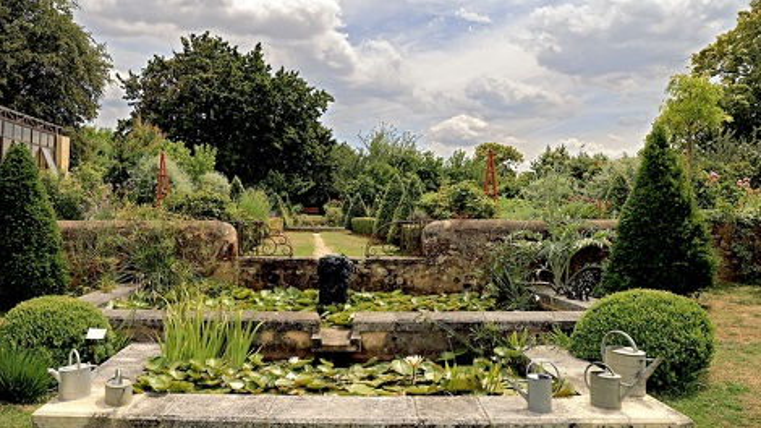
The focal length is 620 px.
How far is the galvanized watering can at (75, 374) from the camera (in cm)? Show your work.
Opposite edges: (73, 348), (73, 400)
Physical size ~ 30.9 cm
Apparent size = 400 - 348 = 52 px
Depth = focal length * physical size / apparent size = 620 * 30.9 / 52 = 368.4 cm
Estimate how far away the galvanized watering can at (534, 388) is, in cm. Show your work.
Opposite edges: (509, 378), (540, 413)
Physical size ~ 26.0 cm
Apparent size = sqrt((540 - 509)**2 + (413 - 378)**2) = 47 px
Depth = focal length * physical size / apparent size = 620 * 26.0 / 47 = 343.0 cm
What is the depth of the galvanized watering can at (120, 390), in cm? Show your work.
Opposite edges: (119, 368), (119, 407)
Physical size ~ 21.9 cm
Apparent size = 407 - 368 = 39 px
Depth = focal length * physical size / apparent size = 620 * 21.9 / 39 = 348.2 cm
